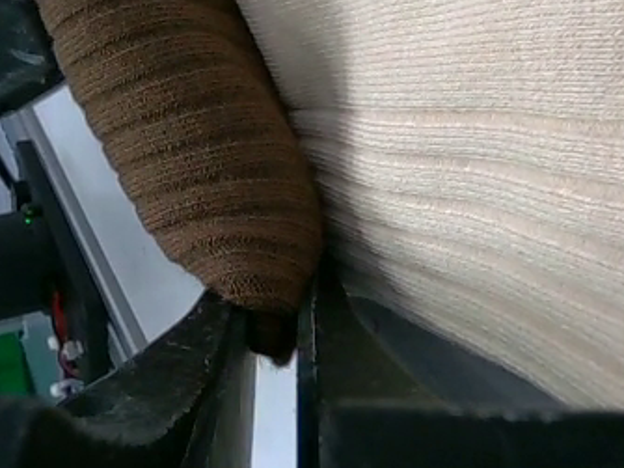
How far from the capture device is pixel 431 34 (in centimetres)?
11.0

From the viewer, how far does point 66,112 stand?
37.7 cm

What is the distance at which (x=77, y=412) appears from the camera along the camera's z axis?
7.2 cm

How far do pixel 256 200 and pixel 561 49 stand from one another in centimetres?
5.7

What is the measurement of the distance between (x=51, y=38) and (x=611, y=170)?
0.096 m

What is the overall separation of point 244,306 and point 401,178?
3.3 centimetres

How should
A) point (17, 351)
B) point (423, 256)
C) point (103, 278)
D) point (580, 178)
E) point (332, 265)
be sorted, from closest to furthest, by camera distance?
point (580, 178), point (423, 256), point (332, 265), point (103, 278), point (17, 351)

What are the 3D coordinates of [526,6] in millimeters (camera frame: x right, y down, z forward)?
(28, -30, 94)

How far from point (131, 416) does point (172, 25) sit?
3.00 inches

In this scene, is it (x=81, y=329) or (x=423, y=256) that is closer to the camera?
(x=423, y=256)

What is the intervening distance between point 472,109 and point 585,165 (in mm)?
21

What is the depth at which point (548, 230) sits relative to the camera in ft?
0.324

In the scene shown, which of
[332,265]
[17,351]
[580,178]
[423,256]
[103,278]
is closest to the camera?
[580,178]

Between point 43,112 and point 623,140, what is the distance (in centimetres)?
41.1

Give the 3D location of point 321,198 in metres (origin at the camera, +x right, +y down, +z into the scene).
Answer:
(0.002, -0.007, 0.144)

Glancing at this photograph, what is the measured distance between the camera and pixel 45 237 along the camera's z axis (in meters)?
0.425

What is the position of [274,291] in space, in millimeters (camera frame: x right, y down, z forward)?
(-6, 9, 121)

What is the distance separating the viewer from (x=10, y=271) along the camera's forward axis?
1.357ft

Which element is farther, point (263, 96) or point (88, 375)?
point (88, 375)

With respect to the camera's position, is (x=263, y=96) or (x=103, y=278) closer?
(x=263, y=96)

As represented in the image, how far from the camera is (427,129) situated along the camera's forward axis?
4.56 inches

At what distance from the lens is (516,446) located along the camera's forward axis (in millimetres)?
33

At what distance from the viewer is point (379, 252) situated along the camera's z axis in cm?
13.3
